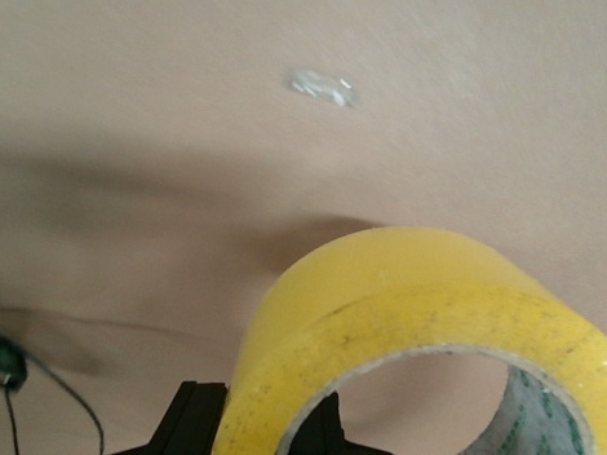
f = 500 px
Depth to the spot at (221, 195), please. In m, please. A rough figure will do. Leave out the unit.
0.20
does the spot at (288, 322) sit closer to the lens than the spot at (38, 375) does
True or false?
true
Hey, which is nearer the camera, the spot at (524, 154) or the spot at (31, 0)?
spot at (31, 0)
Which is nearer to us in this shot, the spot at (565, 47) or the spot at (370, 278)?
spot at (370, 278)
